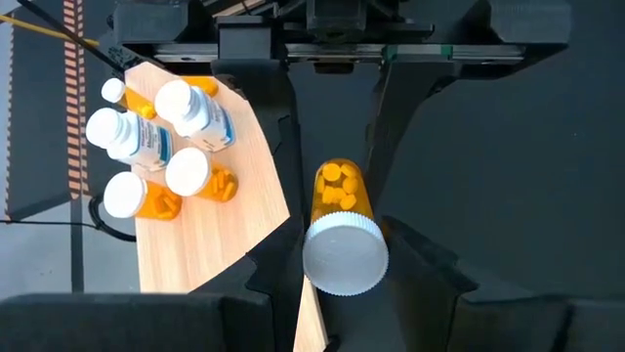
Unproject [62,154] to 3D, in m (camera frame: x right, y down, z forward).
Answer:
(-1.337, -0.133, 1.653)

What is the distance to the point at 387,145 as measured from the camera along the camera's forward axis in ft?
0.45

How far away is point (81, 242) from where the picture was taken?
1522 mm

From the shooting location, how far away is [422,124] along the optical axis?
35.8 centimetres

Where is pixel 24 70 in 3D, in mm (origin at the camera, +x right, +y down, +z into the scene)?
(-1755, -654, 1894)

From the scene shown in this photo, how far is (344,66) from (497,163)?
245mm

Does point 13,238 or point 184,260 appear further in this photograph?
point 13,238

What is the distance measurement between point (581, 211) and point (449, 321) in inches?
12.83

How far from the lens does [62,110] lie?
1.73 meters

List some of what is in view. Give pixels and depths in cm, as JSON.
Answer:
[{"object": "orange bottle", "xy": [340, 199], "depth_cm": 11.5}]

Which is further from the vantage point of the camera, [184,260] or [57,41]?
[57,41]

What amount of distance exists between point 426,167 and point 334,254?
28.2 cm

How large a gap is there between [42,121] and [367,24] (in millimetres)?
2253

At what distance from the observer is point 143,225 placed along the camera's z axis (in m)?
0.37

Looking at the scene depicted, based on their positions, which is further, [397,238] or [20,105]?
[20,105]

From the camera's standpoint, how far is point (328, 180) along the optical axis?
13.0cm

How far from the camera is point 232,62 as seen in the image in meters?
0.12

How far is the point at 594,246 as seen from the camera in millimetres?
290
